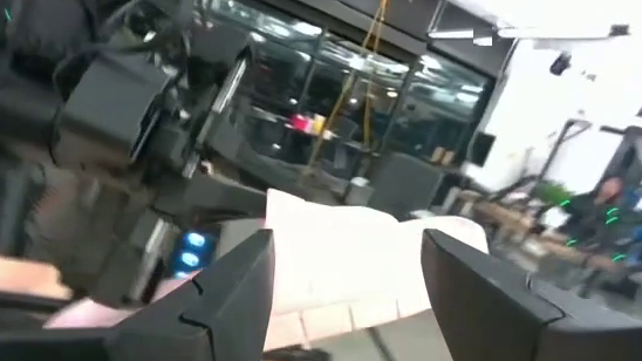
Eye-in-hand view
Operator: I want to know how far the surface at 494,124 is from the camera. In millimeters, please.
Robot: 4553 millimeters or so.
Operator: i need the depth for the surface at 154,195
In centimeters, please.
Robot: 21.8 centimeters or so.
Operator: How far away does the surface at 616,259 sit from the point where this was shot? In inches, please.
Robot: The surface at 616,259 sits about 130.2 inches away.
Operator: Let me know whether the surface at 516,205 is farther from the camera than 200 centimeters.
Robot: Yes.
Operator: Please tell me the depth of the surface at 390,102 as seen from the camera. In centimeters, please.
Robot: Its depth is about 483.4 centimeters.
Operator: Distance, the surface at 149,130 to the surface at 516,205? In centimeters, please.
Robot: Looks like 392.1 centimeters.
